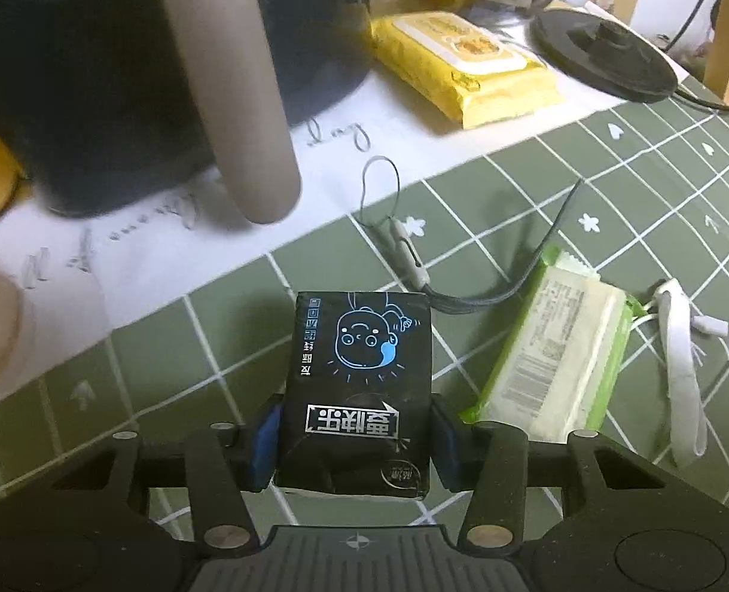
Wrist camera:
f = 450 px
Input: How much is the distance from pixel x=122, y=149 to the green-edged wipes packet at pixel x=558, y=365?
Output: about 0.235m
Input: How much is the distance from pixel x=462, y=361 to pixel x=440, y=558?
Output: about 0.144m
Input: How much is the distance from pixel x=285, y=215 to the yellow wipes pack at pixel x=463, y=66?
Output: about 0.153m
Input: How much is the distance from pixel x=530, y=180 to pixel x=717, y=424?
Output: about 0.181m
Input: I'd like to know which is nearer the camera: the yellow wipes pack at pixel x=463, y=66 or the green-edged wipes packet at pixel x=558, y=365.
Output: the green-edged wipes packet
Input: Camera distance of pixel x=462, y=361?
Output: about 0.195m
